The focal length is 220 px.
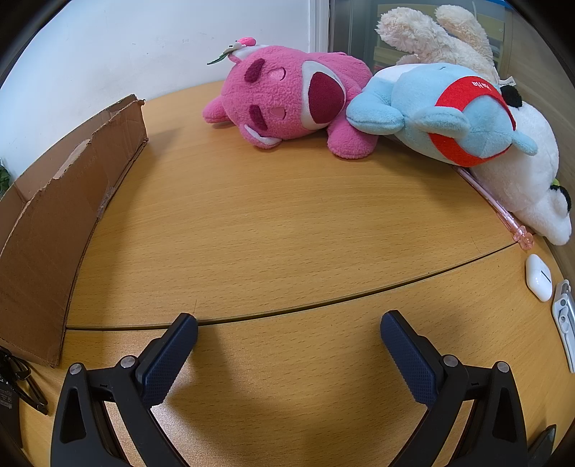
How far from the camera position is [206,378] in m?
0.092

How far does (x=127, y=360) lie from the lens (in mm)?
62

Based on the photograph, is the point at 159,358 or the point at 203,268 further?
the point at 203,268

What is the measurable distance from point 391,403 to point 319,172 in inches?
6.98

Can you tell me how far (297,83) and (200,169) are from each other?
12.3cm

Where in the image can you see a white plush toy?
(528, 180)

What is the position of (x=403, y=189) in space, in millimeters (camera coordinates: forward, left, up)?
(172, -102, 53)

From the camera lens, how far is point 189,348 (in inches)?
3.65

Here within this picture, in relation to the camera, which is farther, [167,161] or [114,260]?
[167,161]

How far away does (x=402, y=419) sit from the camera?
74 millimetres

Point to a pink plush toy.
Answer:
[295,97]

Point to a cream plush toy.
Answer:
[431, 40]

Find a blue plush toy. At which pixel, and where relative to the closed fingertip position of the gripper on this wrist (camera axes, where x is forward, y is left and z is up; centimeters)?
[442, 119], offset (-3.9, -9.1, 11.4)

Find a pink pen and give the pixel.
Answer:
(500, 212)

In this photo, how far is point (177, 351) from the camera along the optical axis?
82mm

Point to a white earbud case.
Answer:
(538,277)

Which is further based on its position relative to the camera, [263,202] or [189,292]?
[263,202]

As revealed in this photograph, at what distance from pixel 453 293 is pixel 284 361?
11.4 centimetres

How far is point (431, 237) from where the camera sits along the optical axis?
5.49 inches

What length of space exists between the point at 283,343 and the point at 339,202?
0.108 meters

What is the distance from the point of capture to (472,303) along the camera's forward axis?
107 mm

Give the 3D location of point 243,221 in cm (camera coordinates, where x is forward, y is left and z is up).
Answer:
(15.2, 3.1, 1.9)

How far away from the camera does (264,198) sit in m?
0.166
